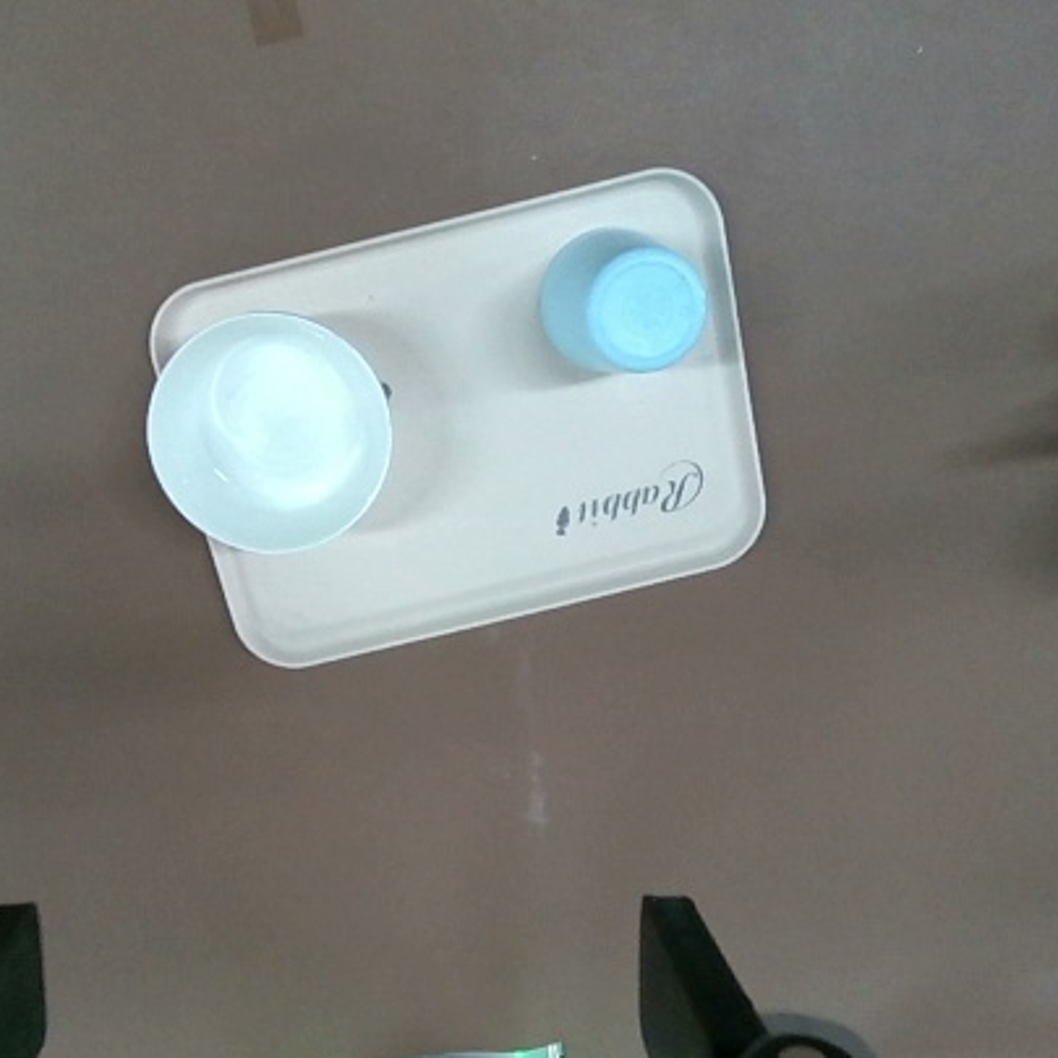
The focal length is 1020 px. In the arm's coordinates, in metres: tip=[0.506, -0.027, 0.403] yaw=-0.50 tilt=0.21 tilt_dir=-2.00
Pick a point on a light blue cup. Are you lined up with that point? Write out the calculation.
Light blue cup: at (625, 304)
Spot straight below the gripper: (377, 452)
Offset right in the picture: about 0.113 m
Offset up in the picture: about 0.073 m
Picture right, in the arm's axes = (cos(yaw), sin(yaw)) = (cos(-0.50), sin(-0.50)) = (0.878, -0.479)
Picture up, in the arm's axes = (-sin(yaw), cos(yaw)) = (0.479, 0.878)
Move = offset right * picture right + offset up * picture up = 0.113 * (0.878, -0.479) + 0.073 * (0.479, 0.878) = (0.134, 0.010) m
Target = tip + move = (0.506, -0.027) + (0.134, 0.010) = (0.640, -0.017) m
Length of the move = sqrt(0.134^2 + 0.010^2) = 0.134 m
Lined up (within 0.02 m)? 0.134 >= 0.02, so no
